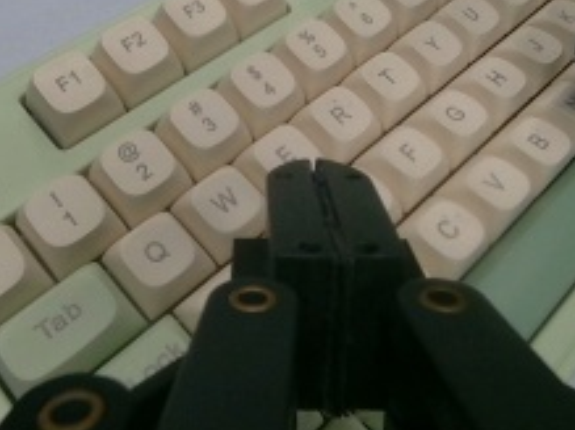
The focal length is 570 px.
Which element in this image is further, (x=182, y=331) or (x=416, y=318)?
(x=182, y=331)

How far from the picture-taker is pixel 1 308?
0.109m

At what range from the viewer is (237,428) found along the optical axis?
5.3 cm

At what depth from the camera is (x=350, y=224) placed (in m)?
0.082

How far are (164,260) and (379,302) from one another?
0.056 meters

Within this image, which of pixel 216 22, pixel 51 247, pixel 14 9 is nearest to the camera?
pixel 51 247

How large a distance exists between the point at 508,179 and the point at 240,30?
0.079m

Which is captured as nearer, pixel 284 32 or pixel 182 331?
pixel 182 331

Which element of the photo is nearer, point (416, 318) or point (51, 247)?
point (416, 318)

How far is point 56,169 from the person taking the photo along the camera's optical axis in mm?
129

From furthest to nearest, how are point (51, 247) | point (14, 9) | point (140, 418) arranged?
point (14, 9)
point (51, 247)
point (140, 418)

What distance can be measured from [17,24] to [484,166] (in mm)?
158

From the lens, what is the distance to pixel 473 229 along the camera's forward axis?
0.431ft

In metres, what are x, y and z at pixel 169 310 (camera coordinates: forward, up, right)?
(0.119, -0.020, -0.025)

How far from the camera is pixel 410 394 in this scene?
6.9 centimetres

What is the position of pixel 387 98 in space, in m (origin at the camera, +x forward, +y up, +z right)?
(0.146, 0.030, 0.025)

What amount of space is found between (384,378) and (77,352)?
0.060 meters

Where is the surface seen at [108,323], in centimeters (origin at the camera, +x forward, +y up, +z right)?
(11.0, -2.1, -3.5)

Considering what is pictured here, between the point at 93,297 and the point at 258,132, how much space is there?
0.056 meters

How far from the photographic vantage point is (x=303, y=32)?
0.484ft

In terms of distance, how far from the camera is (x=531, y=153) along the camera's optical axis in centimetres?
14.3

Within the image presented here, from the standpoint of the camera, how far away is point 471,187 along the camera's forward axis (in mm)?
137

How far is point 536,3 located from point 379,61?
64 mm
